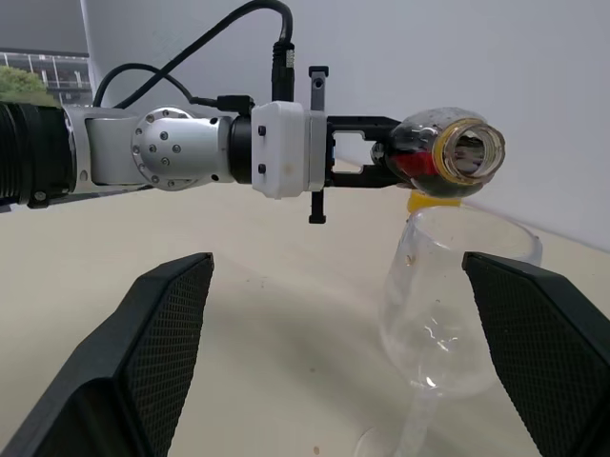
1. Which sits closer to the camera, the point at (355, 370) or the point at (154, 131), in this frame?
The point at (154, 131) sits closer.
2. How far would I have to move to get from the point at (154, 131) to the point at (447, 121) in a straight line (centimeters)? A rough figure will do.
roughly 17cm
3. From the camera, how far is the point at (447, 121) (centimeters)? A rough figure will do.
The point at (447, 121) sits about 19cm away.
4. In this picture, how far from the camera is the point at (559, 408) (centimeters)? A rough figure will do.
Looks like 7cm.
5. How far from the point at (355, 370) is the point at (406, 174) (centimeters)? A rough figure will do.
Around 18cm.
